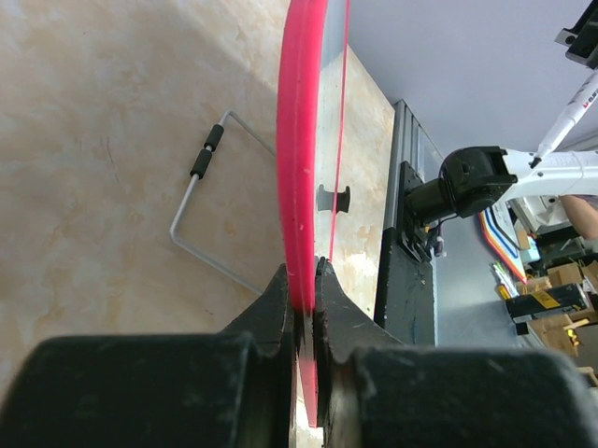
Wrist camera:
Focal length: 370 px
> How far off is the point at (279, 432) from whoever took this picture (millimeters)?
Approximately 62 millimeters
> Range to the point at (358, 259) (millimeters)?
Approximately 435 millimeters
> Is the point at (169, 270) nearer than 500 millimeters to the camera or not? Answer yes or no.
Yes
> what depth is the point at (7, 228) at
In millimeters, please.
Approximately 186 millimeters
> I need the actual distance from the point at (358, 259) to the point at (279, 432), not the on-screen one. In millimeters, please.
Approximately 380 millimeters
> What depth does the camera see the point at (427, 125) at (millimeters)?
Approximately 827 millimeters
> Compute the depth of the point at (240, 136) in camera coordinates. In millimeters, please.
Approximately 351 millimeters
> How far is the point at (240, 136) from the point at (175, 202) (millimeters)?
Approximately 112 millimeters
